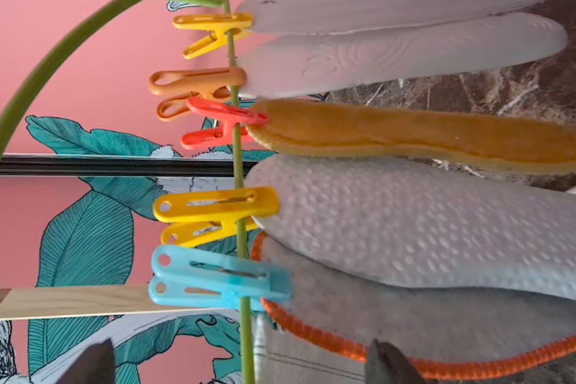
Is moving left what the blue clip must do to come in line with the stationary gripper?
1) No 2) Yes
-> 1
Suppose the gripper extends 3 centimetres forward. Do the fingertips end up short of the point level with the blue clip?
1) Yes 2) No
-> 1
